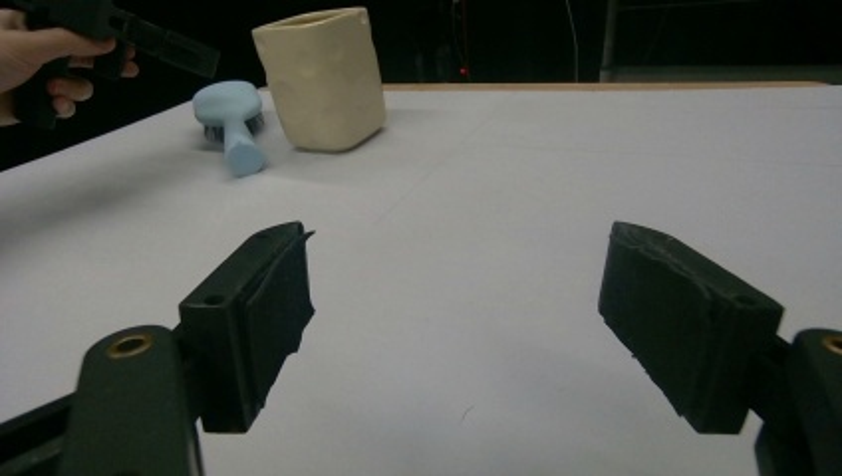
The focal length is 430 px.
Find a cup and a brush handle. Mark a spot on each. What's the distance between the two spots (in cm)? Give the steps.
Cup: pixel (314, 46), depth: about 33.3 cm
Brush handle: pixel (243, 153), depth: about 36.6 cm
Difference in the image plane: about 10.3 cm
Depth difference = 36.6 - 33.3 = 3.3 cm
Total distance = sqrt(difference in the image plane^2 + depth difference^2) = sqrt(10.3^2 + 3.3^2) = 10.8 cm
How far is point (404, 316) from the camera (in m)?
0.203
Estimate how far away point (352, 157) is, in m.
0.377
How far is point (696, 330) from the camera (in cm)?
7.1
